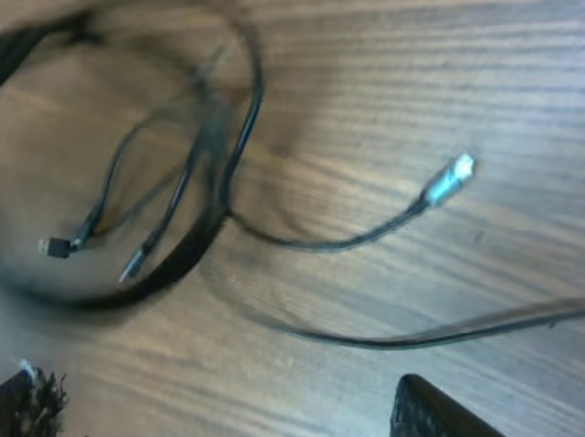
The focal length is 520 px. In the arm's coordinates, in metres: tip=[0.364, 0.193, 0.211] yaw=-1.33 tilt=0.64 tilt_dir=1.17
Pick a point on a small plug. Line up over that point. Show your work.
Small plug: pixel (454, 176)
Where the gripper would land: (440, 251)
Error right in the image ≈ 0.006 m
Error up in the image ≈ 0.041 m
Image right, in the arm's axes = (cos(yaw), sin(yaw)) = (cos(-1.33), sin(-1.33)) = (0.238, -0.971)
Image up, in the arm's axes = (-sin(yaw), cos(yaw)) = (0.971, 0.238)
Move = error right × image right + error up × image up = 0.006 × (0.238, -0.971) + 0.041 × (0.971, 0.238) = (0.041, 0.004) m
Target = tip + move = (0.364, 0.193) + (0.041, 0.004) = (0.405, 0.197) m
Distance to move = √(0.041² + 0.004²) = 0.041 m
Already lined up (within 0.02 m)? 0.041 ≥ 0.02, so no
